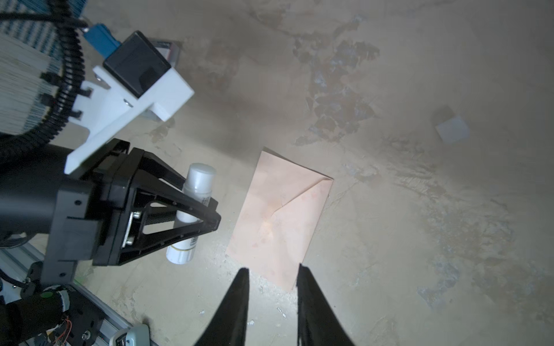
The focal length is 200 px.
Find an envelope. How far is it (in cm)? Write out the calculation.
Pixel: (287, 193)
Edges: (257, 273), (298, 165)
Size in pixels = sqrt((298 - 257)**2 + (273 - 165)**2) = 116 px
Physical size ~ 16.1 cm
Distance from the camera = focal length * physical size / size in pixels = 200 * 16.1 / 116 = 27.8 cm
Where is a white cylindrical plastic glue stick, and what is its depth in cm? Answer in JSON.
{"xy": [197, 189], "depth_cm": 16.9}
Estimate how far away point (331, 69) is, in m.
0.293
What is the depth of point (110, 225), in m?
0.131
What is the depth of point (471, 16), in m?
0.257
